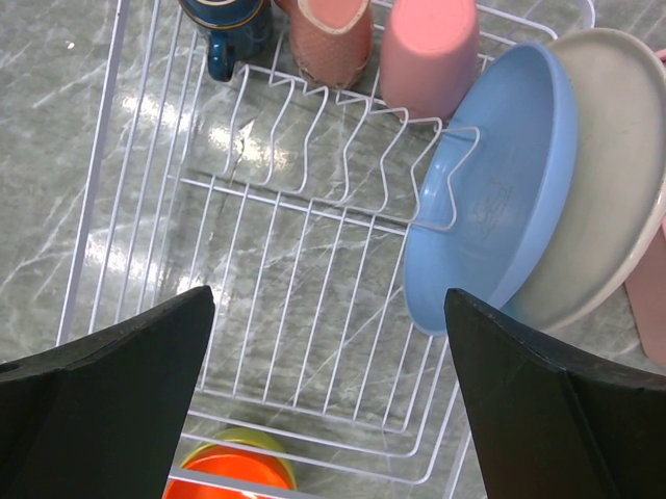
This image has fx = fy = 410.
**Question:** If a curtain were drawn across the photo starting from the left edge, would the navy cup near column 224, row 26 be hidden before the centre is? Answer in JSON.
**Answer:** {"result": "yes"}

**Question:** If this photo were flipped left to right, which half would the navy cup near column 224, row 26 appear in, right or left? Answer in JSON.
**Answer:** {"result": "right"}

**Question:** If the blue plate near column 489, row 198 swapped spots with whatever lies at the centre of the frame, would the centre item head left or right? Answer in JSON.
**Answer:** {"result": "right"}

